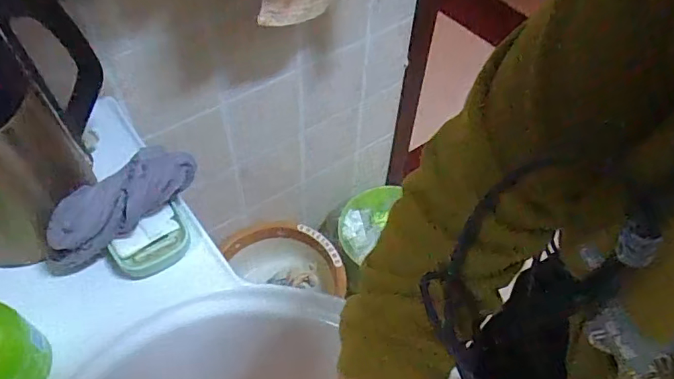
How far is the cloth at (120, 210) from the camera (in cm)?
52.3
